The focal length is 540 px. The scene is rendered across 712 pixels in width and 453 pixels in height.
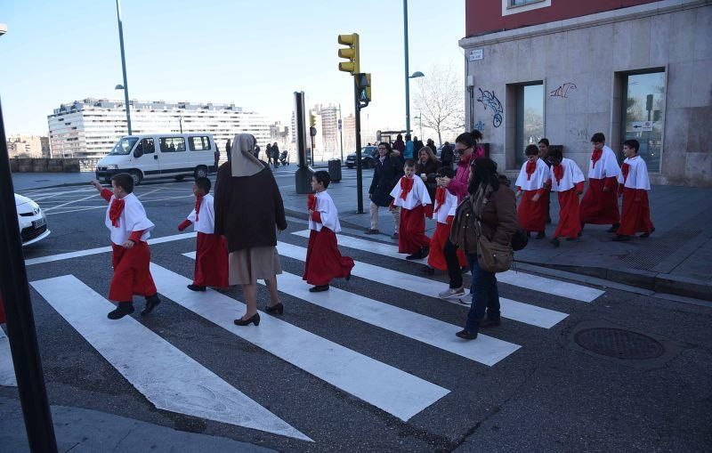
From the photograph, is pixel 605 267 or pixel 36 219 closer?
pixel 605 267

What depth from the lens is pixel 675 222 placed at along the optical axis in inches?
386

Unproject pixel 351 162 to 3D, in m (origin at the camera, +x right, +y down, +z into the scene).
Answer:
(-0.25, -3.93, 33.38)

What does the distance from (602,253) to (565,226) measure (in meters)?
0.83

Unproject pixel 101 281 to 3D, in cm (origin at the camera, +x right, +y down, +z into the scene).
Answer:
(-334, 72, 713)

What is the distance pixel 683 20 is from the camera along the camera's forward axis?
14.3 m

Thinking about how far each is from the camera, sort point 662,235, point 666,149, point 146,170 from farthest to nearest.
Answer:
1. point 146,170
2. point 666,149
3. point 662,235

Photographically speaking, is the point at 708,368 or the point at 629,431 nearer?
the point at 629,431

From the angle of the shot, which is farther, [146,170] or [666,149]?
[146,170]

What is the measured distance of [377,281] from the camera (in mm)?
7016

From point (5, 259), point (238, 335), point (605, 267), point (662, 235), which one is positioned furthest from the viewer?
point (662, 235)

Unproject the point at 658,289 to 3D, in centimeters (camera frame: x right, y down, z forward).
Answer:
(356, 74, 641)

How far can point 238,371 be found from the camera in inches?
171

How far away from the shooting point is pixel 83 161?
105ft

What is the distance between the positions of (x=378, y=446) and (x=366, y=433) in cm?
16

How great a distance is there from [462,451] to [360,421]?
699 millimetres

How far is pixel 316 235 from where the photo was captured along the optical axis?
6.58 m

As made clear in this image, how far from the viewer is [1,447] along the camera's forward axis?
3.19 meters

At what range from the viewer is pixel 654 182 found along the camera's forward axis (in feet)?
50.9

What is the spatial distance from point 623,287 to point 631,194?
101 inches

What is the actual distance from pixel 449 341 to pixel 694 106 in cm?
1327

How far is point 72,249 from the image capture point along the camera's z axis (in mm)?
9141

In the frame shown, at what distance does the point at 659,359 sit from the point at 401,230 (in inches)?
161
